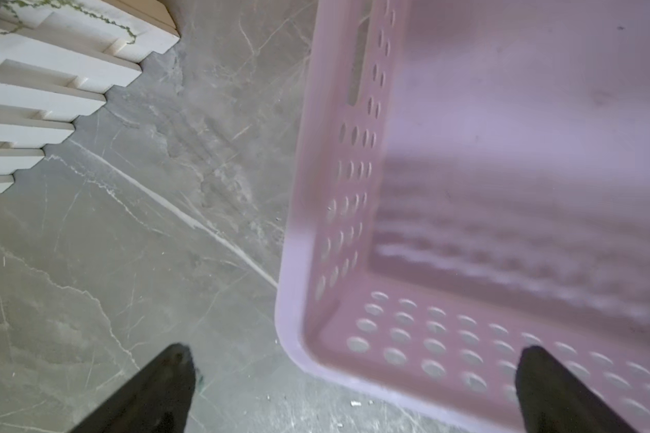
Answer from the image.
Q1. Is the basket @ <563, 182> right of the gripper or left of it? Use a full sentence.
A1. The basket @ <563, 182> is positioned to the gripper's right.

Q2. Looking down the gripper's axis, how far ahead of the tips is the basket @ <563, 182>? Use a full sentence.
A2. To be level with the basket @ <563, 182>, the gripper must still advance 97 millimeters.

